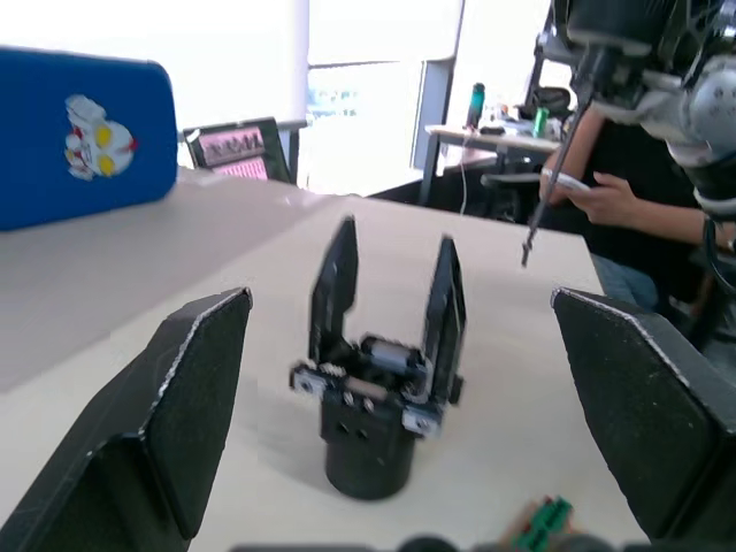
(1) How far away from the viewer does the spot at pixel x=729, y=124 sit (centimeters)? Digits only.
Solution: 30.4
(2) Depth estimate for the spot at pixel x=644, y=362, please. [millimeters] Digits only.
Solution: 70
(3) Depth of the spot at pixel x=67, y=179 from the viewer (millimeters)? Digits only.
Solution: 532
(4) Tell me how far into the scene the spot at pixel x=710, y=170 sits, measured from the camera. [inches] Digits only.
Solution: 13.3
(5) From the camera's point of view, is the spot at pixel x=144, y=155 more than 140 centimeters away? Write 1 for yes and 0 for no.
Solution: 0
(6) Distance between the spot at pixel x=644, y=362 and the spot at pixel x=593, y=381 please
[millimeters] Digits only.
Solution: 16
